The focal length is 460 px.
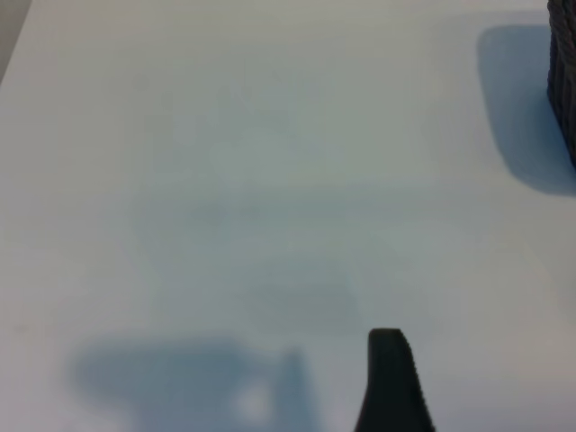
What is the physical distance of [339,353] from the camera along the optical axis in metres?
0.32

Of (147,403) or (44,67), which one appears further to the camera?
(44,67)

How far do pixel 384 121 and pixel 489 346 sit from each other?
0.691 feet

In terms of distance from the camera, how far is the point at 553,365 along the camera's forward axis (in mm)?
313

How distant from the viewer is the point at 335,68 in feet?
1.53

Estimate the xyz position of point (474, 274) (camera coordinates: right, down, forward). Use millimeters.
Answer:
(135, 53, 348)

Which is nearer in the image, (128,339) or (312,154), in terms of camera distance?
(128,339)

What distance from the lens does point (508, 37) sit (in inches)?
19.15

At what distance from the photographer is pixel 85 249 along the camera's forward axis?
364 mm

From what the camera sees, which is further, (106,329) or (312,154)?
(312,154)

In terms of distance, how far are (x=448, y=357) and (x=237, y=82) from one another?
0.31 metres

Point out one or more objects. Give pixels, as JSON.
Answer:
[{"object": "basket", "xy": [565, 80]}]

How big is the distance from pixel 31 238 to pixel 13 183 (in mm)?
61

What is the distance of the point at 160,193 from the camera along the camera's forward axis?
390 millimetres

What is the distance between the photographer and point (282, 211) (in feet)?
1.25

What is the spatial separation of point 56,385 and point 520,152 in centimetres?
40.3

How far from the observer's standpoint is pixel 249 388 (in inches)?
12.13

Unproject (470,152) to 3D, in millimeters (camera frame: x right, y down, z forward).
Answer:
(154, -45, 408)
